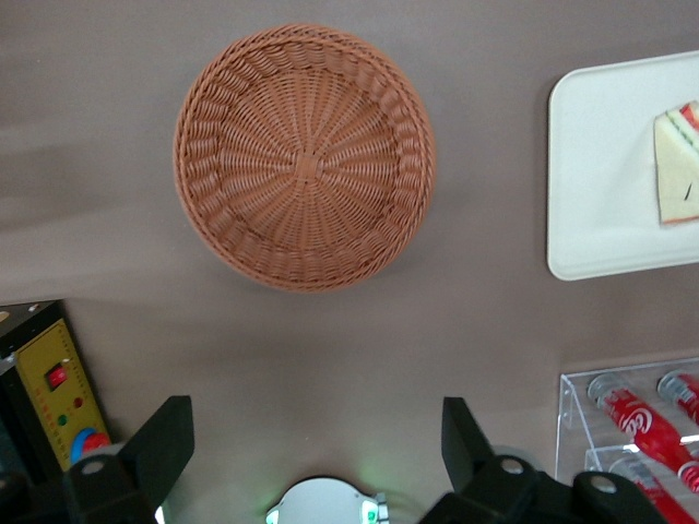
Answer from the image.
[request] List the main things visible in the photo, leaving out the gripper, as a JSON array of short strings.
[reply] ["round woven basket", "white tray", "sandwich", "red bottles", "clear plastic container", "black and yellow box with buttons", "white rounded device"]
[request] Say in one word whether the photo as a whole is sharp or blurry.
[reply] Sharp
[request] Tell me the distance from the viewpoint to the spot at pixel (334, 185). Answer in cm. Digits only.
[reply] 52.3
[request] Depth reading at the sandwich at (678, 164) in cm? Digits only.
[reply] 50.3
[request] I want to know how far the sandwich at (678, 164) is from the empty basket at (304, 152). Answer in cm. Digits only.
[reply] 44.8
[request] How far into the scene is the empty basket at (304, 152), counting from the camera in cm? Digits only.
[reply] 50.9
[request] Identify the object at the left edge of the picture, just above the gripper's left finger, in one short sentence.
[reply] It is a black box with a yellow panel that has a red switch and buttons on it.
